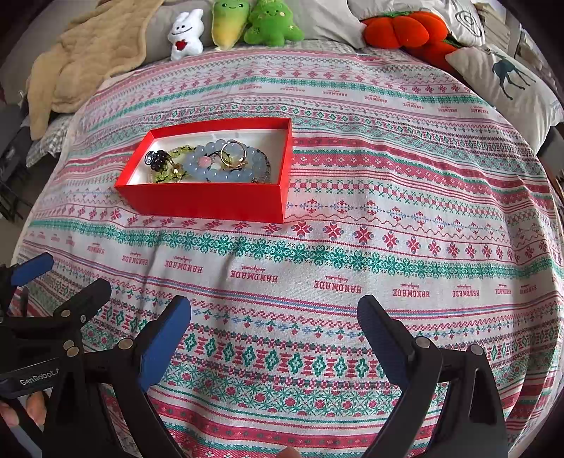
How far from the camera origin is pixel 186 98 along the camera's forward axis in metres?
0.35

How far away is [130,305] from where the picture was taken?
186 mm

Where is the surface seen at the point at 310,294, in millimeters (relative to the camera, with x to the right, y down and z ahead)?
(29, 48, 181)

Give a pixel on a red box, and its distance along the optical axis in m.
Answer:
(204,201), 0.195 m

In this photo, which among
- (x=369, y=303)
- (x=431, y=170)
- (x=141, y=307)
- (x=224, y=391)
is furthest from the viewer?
(x=431, y=170)

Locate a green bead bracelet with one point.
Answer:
(172, 174)

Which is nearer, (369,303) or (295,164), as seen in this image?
(369,303)

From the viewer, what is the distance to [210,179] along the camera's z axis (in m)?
0.20

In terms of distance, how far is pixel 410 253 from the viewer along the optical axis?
0.19 metres

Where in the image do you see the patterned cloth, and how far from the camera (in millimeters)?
(387, 211), 209 millimeters

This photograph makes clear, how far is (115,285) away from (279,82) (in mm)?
409

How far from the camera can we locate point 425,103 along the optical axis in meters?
0.27

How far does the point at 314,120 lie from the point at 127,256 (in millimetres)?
307

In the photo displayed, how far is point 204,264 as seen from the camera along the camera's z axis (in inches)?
7.87

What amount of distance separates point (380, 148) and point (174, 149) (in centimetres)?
26.3

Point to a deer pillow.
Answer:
(507, 85)

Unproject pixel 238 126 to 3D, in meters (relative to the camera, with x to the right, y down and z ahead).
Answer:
(-0.042, -0.126, 0.220)

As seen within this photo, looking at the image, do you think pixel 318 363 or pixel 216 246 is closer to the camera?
pixel 318 363

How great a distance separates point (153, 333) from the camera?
68 mm

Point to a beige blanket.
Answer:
(80, 56)

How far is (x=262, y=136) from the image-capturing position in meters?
0.22

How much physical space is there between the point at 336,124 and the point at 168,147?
0.770 ft

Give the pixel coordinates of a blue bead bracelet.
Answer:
[211,169]
